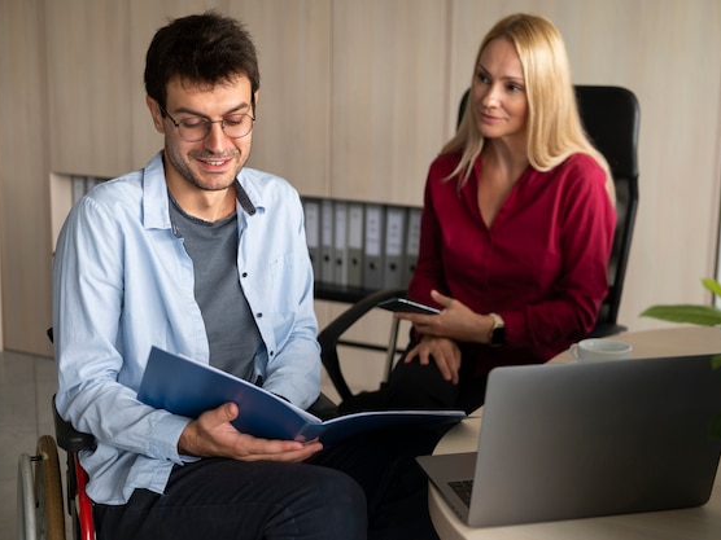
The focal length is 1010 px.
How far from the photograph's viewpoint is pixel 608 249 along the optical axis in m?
2.30

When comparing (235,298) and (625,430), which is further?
(235,298)

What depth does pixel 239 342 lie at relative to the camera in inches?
73.8

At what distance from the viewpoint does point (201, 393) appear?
1.51 metres

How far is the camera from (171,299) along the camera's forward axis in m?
1.75

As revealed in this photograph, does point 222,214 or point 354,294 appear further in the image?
point 354,294

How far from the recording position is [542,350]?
89.2 inches

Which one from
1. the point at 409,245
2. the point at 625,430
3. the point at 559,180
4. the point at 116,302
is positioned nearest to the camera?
the point at 625,430

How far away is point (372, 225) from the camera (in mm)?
3606

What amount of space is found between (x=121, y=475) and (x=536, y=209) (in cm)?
110

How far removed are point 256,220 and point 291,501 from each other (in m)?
0.59

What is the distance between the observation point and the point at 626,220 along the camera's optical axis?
2451 millimetres

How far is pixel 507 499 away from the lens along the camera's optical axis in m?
1.14

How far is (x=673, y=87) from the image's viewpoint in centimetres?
298

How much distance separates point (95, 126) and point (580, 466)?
3165mm

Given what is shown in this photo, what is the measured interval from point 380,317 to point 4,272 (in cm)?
171

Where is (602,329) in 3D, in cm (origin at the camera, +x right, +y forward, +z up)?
(55, 232, -14)

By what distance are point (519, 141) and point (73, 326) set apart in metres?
1.15

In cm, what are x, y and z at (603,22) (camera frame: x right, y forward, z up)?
(73, 303, 74)

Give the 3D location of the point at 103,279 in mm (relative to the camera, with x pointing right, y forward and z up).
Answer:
(-429, 1689, -15)

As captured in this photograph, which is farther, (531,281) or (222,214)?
(531,281)

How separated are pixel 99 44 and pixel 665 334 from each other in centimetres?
267

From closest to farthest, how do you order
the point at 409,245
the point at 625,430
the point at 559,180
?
1. the point at 625,430
2. the point at 559,180
3. the point at 409,245
